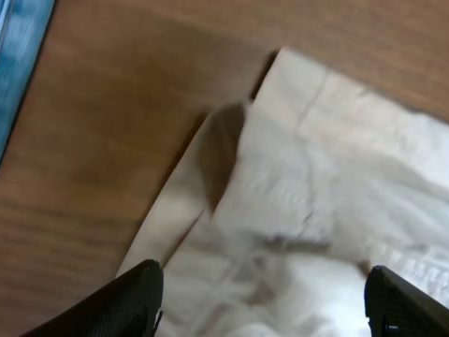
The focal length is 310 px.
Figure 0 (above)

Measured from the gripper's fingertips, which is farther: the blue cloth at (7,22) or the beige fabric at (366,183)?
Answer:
the blue cloth
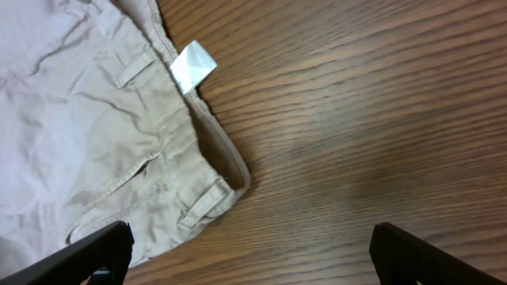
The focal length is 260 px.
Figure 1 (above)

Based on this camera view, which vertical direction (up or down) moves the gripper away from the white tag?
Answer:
down
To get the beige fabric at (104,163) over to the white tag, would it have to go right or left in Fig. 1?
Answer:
right
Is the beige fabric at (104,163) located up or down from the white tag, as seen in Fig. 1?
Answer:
down
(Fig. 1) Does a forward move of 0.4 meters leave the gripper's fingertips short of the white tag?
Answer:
no
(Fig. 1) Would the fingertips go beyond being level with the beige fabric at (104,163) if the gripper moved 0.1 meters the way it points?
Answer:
no
